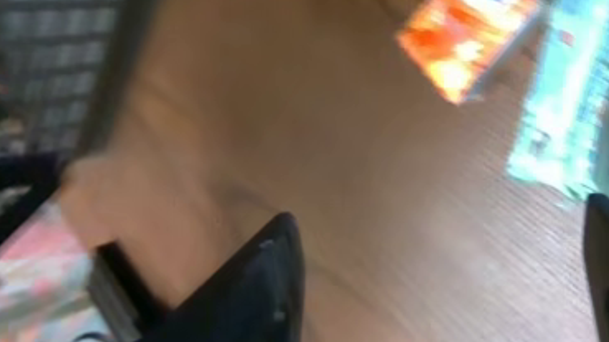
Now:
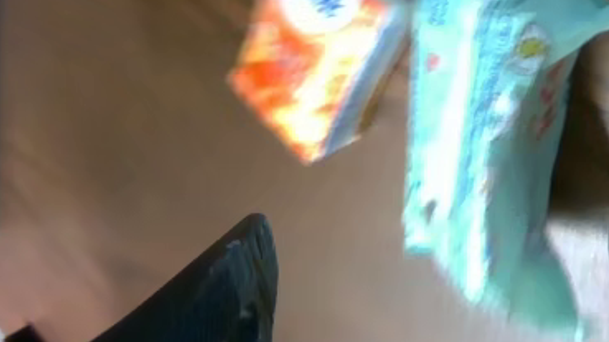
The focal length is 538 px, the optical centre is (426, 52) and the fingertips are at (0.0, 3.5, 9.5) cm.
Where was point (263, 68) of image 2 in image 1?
[427, 32]
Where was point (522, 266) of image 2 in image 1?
[608, 179]
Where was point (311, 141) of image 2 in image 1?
[454, 88]
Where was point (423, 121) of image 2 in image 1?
[549, 79]
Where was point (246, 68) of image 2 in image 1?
[412, 31]
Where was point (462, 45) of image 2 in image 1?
[593, 29]
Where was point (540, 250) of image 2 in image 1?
out of view
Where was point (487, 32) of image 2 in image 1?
out of view
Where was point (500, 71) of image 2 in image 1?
out of view
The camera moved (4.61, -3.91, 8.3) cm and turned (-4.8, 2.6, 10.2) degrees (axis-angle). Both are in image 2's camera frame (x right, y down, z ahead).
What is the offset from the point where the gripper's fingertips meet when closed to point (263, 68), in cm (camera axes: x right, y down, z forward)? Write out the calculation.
Match in image 1: (427, 32)
Lens distortion: small
With the camera's turn undone = (427, 32) rotated by (4.8, -2.6, -10.2) degrees = (395, -11)
Shift in x = 395 - 263 = 132 px
Pixels from centre = 395 - 426 = -31 px
Depth = (focal length · move right - pixels from centre · move ahead) / shift = (538 · 4.61 - (-31) · 8.3) / 132 = (2480.18 - (-257.3)) / 132 = 2737.48 / 132 = 20.7 cm
Right of the camera = (x - centre x) · depth / focal length = (263 - 426) · 20.7 / 538 = -6.3 cm
Down from the camera = (y - centre y) · depth / focal length = (68 - 52) · 20.7 / 538 = 0.6 cm
Offset = (right, down, depth) - fingertips = (-6.3, 0.6, 20.7) - (0.0, 3.5, 9.5) = (-6.3, -2.9, 11.2) cm
Between the fingers? no
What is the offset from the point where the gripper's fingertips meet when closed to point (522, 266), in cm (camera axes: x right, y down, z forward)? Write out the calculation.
Match in image 1: (608, 179)
Lens distortion: small
With the camera's turn undone = (608, 179) rotated by (4.8, -2.6, -10.2) degrees = (594, 100)
Shift in y = 100 - 266 = -166 px
Pixels from centre = 100 - 52 = 48 px
Depth = (focal length · move down - pixels from centre · move ahead) / shift = (538 · (-3.91) - 48 · 8.3) / (-166) = (-2103.58 - 398.4) / (-166) = -2501.98 / (-166) = 15.1 cm
Right of the camera = (x - centre x) · depth / focal length = (522 - 426) · 15.1 / 538 = 2.7 cm
Down from the camera = (y - centre y) · depth / focal length = (266 - 52) · 15.1 / 538 = 6.0 cm
Offset = (right, down, depth) - fingertips = (2.7, 6.0, 15.1) - (0.0, 3.5, 9.5) = (2.7, 2.5, 5.6) cm
Between the fingers? no
